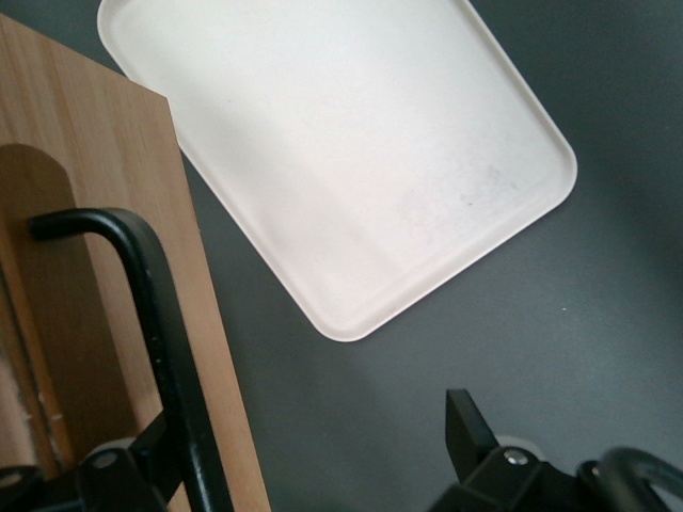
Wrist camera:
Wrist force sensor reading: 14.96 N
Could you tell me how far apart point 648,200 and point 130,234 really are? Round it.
0.39 m
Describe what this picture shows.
A white tray with rounded corners lies on a dark grey surface beside a light wooden piece of furniture with a black bar handle, and black gripper parts show at the bottom edge.
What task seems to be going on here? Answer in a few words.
Possibly opening or closing a drawer
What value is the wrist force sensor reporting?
The wrist force sensor reports 14.96 N.
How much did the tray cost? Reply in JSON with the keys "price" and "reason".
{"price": null, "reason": "The photo does not show what the tray cost."}
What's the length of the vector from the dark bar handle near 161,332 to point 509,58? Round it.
0.35 m
